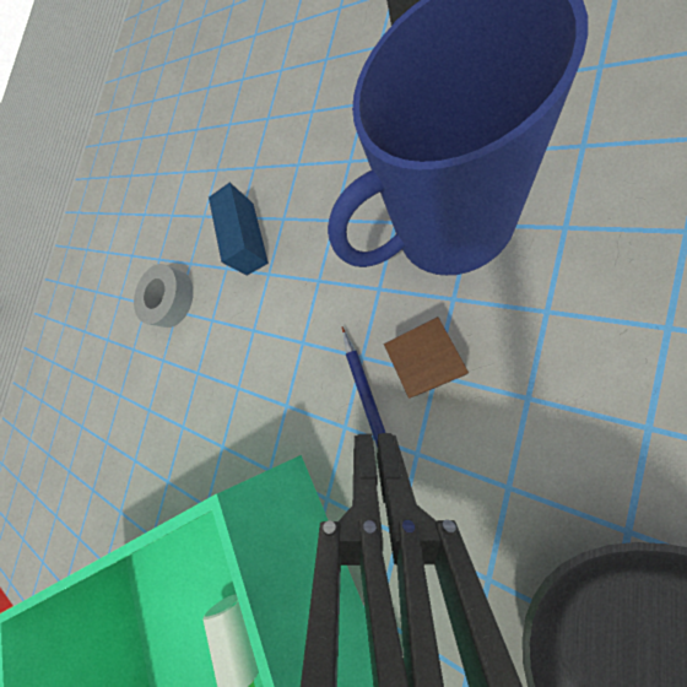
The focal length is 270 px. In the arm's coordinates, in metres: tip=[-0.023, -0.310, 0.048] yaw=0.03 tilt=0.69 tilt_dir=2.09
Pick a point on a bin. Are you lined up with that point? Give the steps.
Bin: at (173, 593)
Going straight down, the gripper lands at: (389, 434)
Error right in the image ≈ -0.193 m
Error up in the image ≈ -0.140 m
Image right, in the arm's axes = (cos(yaw), sin(yaw)) = (cos(0.03), sin(0.03)) = (1.000, 0.030)
Image up, in the arm's axes = (-sin(yaw), cos(yaw)) = (-0.030, 1.000)
Move = error right × image right + error up × image up = -0.193 × (1.000, 0.030) + (-0.140) × (-0.030, 1.000) = (-0.189, -0.146) m
Target = tip + move = (-0.023, -0.310) + (-0.189, -0.146) = (-0.212, -0.456) m
Distance to move = √((-0.189)² + (-0.146)²) = 0.239 m
Lined up (within 0.02 m)? 0.239 ≥ 0.02, so no
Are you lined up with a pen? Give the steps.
Pen: at (363, 388)
Going straight down, the gripper lands at: (389, 434)
Error right in the image ≈ -0.015 m
Error up in the image ≈ 0.031 m
Image right, in the arm's axes = (cos(yaw), sin(yaw)) = (cos(0.03), sin(0.03)) = (1.000, 0.030)
Image up, in the arm's axes = (-sin(yaw), cos(yaw)) = (-0.030, 1.000)
Move = error right × image right + error up × image up = -0.015 × (1.000, 0.030) + 0.031 × (-0.030, 1.000) = (-0.016, 0.031) m
Target = tip + move = (-0.023, -0.310) + (-0.016, 0.031) = (-0.039, -0.279) m
Distance to move = √((-0.016)² + 0.031²) = 0.035 m
Lined up (within 0.02 m)? 0.035 ≥ 0.02, so no
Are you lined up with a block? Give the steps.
Block: at (425, 358)
Going straight down, the gripper lands at: (389, 434)
Error right in the image ≈ 0.029 m
Error up in the image ≈ 0.048 m
Image right, in the arm's axes = (cos(yaw), sin(yaw)) = (cos(0.03), sin(0.03)) = (1.000, 0.030)
Image up, in the arm's axes = (-sin(yaw), cos(yaw)) = (-0.030, 1.000)
Move = error right × image right + error up × image up = 0.029 × (1.000, 0.030) + 0.048 × (-0.030, 1.000) = (0.028, 0.049) m
Target = tip + move = (-0.023, -0.310) + (0.028, 0.049) = (0.005, -0.261) m
Distance to move = √(0.028² + 0.049²) = 0.056 m
Lined up (within 0.02 m)? 0.056 ≥ 0.02, so no
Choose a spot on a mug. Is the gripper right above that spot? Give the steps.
Mug: at (456, 108)
Going straight down, the gripper lands at: (389, 434)
Error right in the image ≈ 0.055 m
Error up in the image ≈ 0.180 m
Image right, in the arm's axes = (cos(yaw), sin(yaw)) = (cos(0.03), sin(0.03)) = (1.000, 0.030)
Image up, in the arm's axes = (-sin(yaw), cos(yaw)) = (-0.030, 1.000)
Move = error right × image right + error up × image up = 0.055 × (1.000, 0.030) + 0.180 × (-0.030, 1.000) = (0.050, 0.182) m
Target = tip + move = (-0.023, -0.310) + (0.050, 0.182) = (0.027, -0.128) m
Distance to move = √(0.050² + 0.182²) = 0.189 m
Lined up (within 0.02 m)? 0.189 ≥ 0.02, so no
